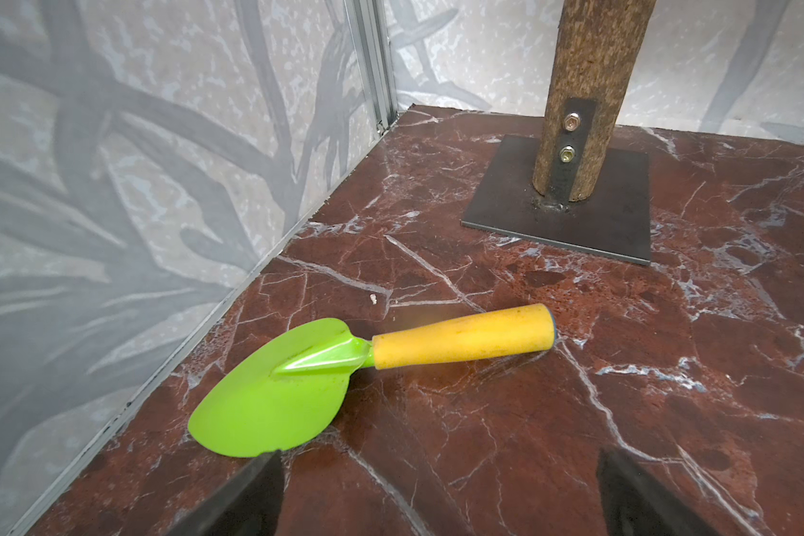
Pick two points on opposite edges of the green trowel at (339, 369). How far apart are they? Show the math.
True size ≈ 17.8 cm
Edges: (188, 428), (490, 311)
Size in the image = √((490 - 188)² + (428 - 311)²) = 324 px
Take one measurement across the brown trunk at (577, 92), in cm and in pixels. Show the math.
True size ≈ 4.8 cm
Edges: (550, 86), (621, 102)
Size in the image = √((621 - 550)² + (102 - 86)²) = 73 px
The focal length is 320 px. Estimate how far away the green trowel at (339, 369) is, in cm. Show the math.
Depth = focal length · true size / size in the image = 320 · 17.8 / 324 = 17.6 cm
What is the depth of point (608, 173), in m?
0.294
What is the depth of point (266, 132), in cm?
30.7
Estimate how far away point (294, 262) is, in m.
0.255
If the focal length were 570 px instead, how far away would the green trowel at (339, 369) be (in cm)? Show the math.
Depth = focal length · true size / size in the image = 570 · 17.8 / 324 = 31.3 cm
